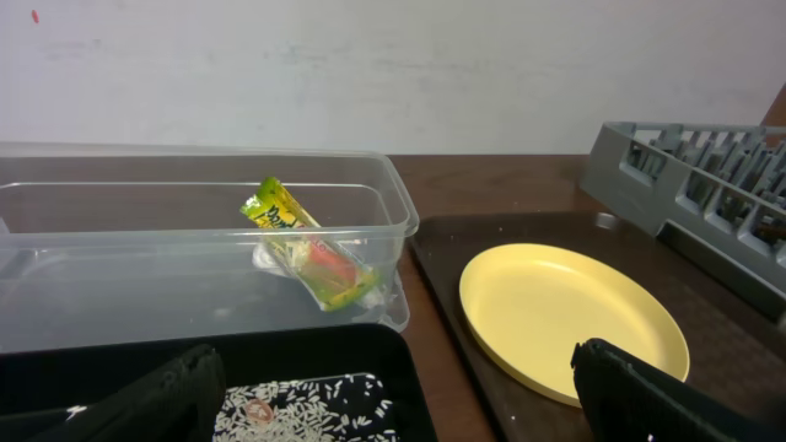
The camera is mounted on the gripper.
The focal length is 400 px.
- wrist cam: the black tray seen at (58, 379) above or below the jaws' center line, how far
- Offset is 11.1 cm down.
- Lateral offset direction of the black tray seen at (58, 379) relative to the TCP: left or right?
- It's left for the black tray seen at (58, 379).
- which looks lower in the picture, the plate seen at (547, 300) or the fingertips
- In the picture, the fingertips appear lower than the plate seen at (547, 300).
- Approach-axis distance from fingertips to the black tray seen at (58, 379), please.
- 9.4 cm along the approach axis.
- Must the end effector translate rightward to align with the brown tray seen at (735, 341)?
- Yes
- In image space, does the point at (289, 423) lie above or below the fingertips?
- In the photo, the point at (289, 423) is below the fingertips.
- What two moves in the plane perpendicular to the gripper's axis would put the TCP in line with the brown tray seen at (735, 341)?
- Shift 30.2 cm to the right and 17.9 cm down.
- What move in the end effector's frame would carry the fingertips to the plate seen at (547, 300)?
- The TCP reaches the plate seen at (547, 300) after a tool-frame translation of 14.0 cm to the right, 15.5 cm down and 22.8 cm forward.
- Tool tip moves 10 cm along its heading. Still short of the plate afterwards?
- Yes
